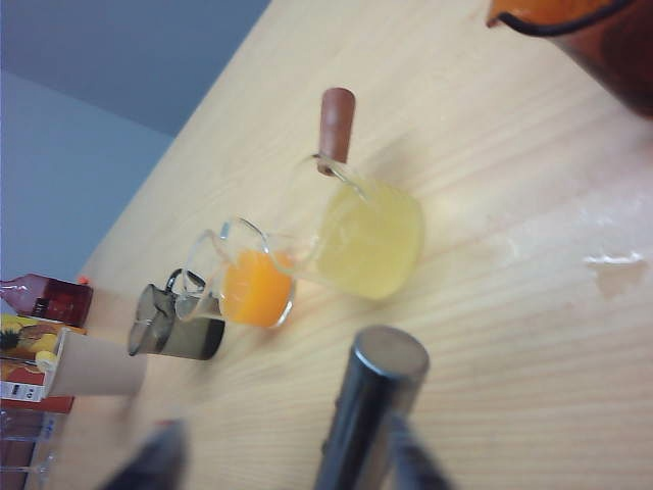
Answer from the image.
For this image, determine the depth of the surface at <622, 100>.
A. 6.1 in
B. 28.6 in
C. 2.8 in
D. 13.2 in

A. 6.1 in

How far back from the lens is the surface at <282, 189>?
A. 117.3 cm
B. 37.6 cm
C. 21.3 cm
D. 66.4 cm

B. 37.6 cm

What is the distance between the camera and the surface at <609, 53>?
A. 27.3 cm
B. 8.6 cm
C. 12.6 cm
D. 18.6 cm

C. 12.6 cm

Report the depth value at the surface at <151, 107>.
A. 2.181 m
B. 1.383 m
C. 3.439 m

A. 2.181 m

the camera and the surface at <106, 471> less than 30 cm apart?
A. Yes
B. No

B. No

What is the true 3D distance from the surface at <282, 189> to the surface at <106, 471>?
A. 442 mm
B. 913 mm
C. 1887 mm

A. 442 mm

